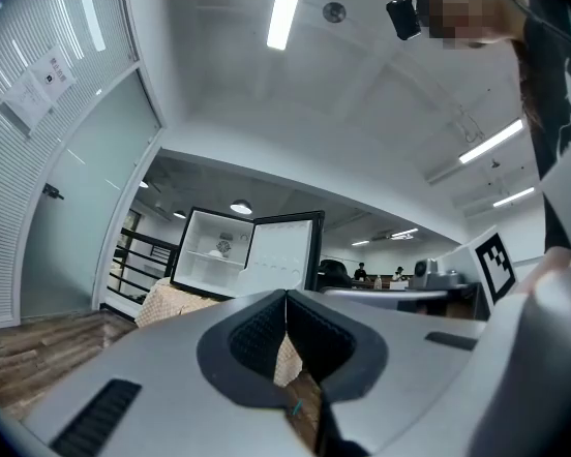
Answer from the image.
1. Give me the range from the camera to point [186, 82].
1.43 metres
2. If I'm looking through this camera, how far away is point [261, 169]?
1.95 metres
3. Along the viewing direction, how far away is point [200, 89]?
1.80 metres
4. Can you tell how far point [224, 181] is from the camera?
3.46 metres
